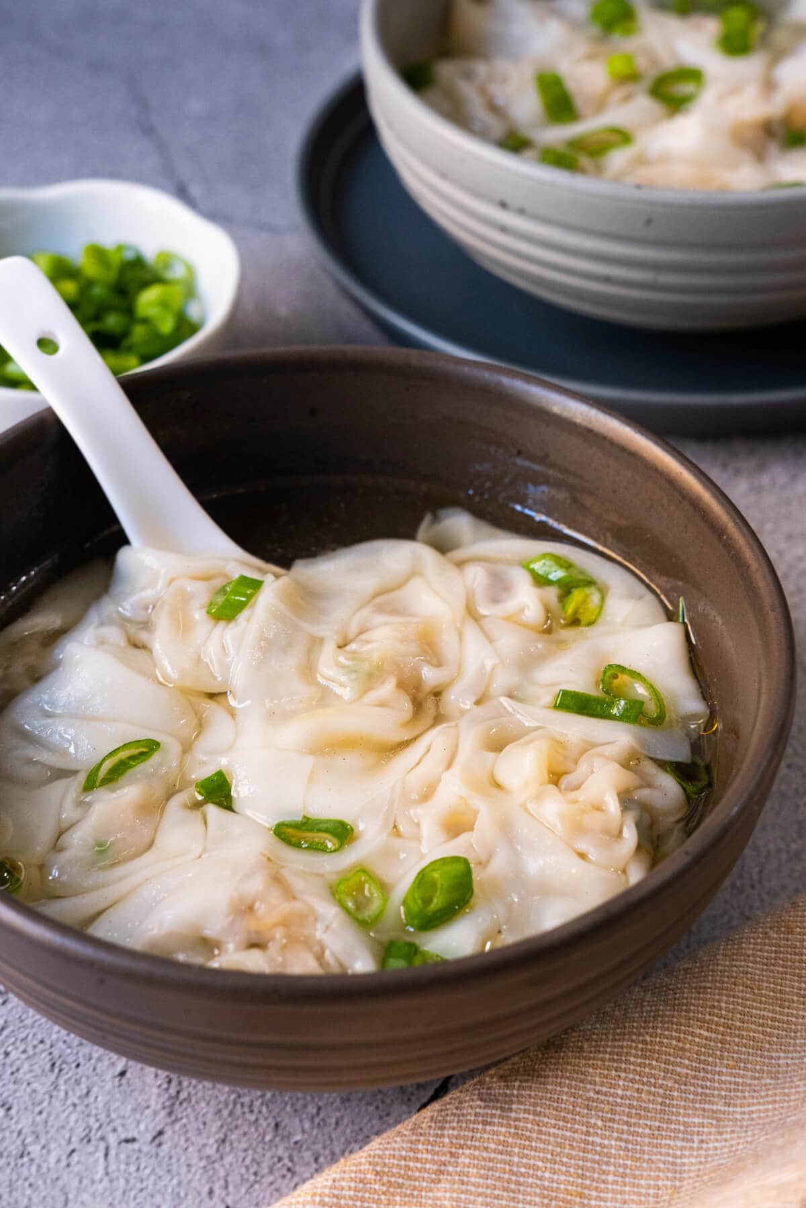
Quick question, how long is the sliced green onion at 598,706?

1.7 centimetres

